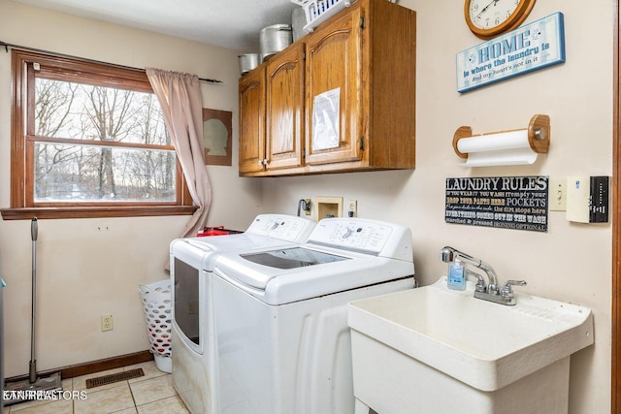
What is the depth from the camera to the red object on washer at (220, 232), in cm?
266.6
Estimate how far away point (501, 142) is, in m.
1.242
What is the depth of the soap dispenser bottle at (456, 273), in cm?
146.3
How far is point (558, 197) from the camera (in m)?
1.242
